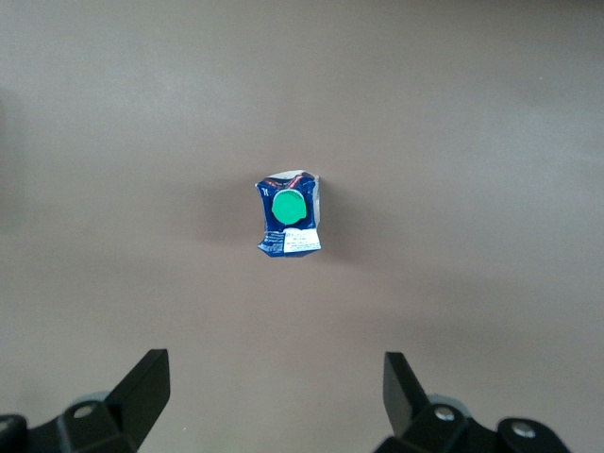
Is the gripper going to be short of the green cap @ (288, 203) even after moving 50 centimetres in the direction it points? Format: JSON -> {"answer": false}
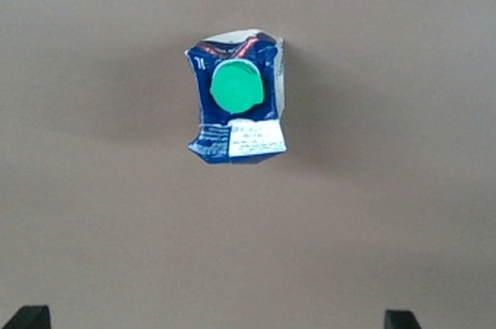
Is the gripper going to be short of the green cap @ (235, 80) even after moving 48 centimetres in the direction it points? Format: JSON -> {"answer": false}
